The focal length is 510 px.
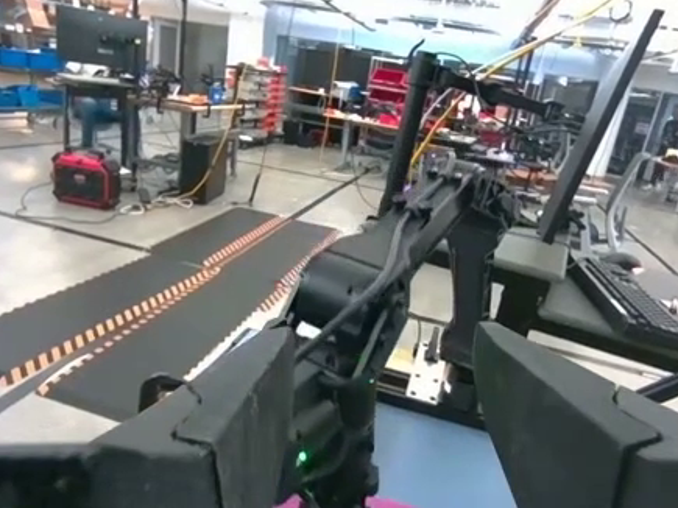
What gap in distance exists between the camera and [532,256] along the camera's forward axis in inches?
42.27

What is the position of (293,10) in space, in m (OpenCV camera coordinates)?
(-0.497, -2.695, 5.555)

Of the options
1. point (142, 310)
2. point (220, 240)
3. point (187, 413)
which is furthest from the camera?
point (220, 240)

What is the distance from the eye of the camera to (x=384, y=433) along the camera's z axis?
725 millimetres

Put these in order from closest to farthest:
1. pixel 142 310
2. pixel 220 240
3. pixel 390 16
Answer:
pixel 142 310 → pixel 220 240 → pixel 390 16

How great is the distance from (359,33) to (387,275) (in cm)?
580.6

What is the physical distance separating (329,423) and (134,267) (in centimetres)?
294.5

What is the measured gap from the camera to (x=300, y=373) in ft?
1.108

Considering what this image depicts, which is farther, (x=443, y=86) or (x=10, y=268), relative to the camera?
(x=10, y=268)

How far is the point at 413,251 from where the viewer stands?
0.398 metres

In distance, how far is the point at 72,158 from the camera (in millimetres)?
3776

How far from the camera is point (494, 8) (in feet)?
17.081

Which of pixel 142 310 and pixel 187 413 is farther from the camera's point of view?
pixel 142 310

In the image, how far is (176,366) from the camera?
217.1cm

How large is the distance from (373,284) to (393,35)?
19.020 feet

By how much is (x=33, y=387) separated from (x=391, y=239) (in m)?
2.018

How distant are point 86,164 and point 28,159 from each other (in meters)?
1.518

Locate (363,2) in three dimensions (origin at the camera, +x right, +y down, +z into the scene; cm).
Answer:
(27.5, -275.3, 549.4)

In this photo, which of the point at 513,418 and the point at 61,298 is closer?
the point at 513,418

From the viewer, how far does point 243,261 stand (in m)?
3.346

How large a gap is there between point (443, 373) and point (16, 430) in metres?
1.596

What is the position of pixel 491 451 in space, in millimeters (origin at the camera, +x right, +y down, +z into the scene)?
(219, 283, 720)

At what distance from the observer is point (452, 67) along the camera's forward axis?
1134 millimetres
